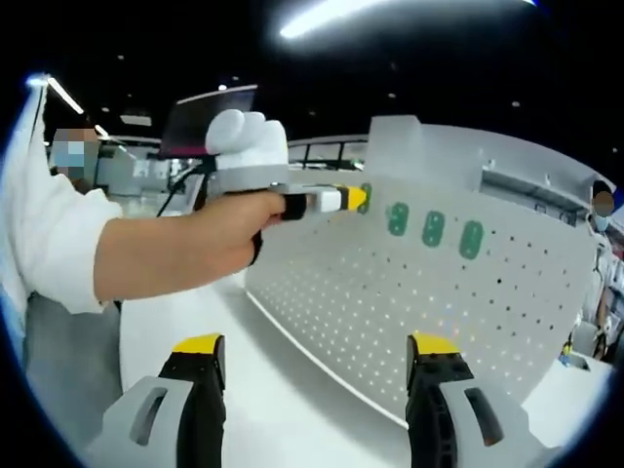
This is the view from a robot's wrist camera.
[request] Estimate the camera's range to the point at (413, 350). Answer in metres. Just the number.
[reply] 0.085
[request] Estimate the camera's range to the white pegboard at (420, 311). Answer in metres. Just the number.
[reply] 0.236
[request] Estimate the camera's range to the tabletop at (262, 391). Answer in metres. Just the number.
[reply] 0.274
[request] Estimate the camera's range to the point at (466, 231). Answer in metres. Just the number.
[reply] 0.196
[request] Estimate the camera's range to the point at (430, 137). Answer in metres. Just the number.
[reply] 2.242
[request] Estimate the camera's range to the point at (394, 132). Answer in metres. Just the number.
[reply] 2.503
